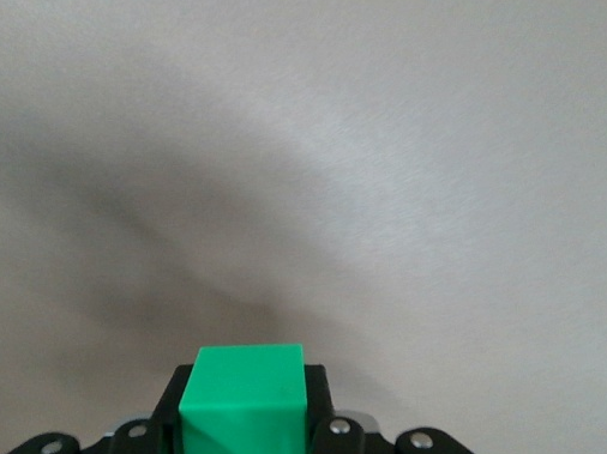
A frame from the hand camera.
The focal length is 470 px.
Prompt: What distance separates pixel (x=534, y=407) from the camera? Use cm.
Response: The camera is 21.0 centimetres from pixel (x=534, y=407).

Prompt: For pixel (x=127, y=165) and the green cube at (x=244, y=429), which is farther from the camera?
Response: The more distant is pixel (x=127, y=165).

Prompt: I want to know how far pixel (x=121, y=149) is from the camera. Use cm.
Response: Roughly 18.5 centimetres from the viewpoint.

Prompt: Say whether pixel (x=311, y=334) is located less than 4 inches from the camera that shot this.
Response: no

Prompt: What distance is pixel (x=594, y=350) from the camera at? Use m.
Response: Its depth is about 0.208 metres.

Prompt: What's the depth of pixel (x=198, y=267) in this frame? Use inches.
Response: Around 7.6 inches.

